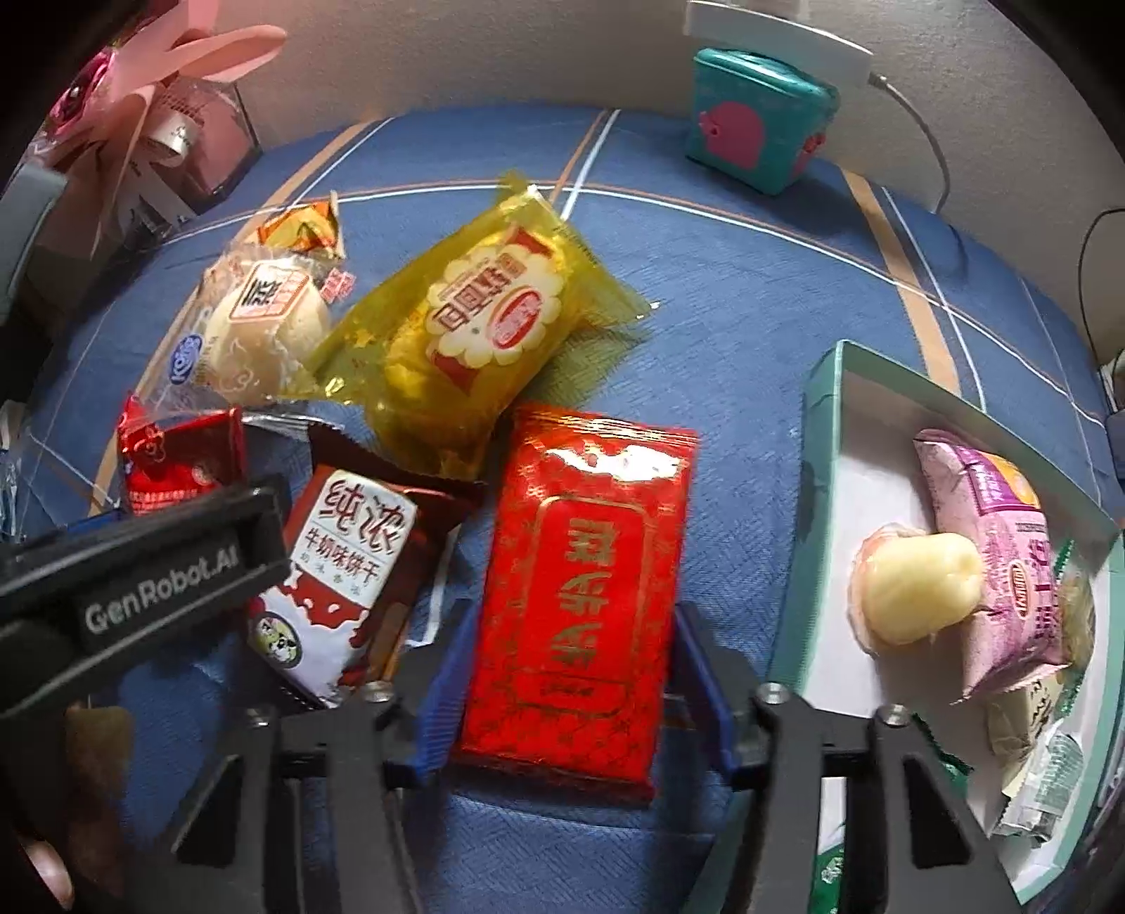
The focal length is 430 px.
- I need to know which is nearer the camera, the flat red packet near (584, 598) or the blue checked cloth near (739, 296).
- The flat red packet, I think.
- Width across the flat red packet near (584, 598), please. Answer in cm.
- Around 5.2 cm, I'd say.
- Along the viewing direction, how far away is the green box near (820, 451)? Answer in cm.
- The camera is 11.8 cm from the green box near (820, 451).
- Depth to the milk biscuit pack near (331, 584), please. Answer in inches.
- Depth: 4.0 in.
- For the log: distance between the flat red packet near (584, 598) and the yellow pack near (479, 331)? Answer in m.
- Just about 0.077 m.
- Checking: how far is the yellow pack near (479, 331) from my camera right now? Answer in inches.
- 4.3 in, roughly.
